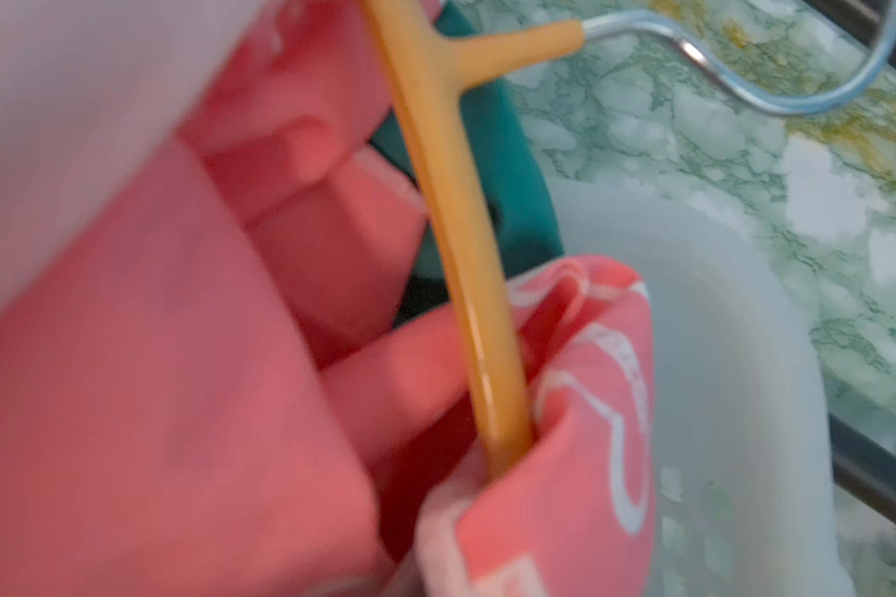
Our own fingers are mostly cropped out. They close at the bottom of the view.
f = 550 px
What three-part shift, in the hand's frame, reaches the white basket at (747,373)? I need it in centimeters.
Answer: 4.7 cm right, 0.9 cm up, 3.6 cm forward.
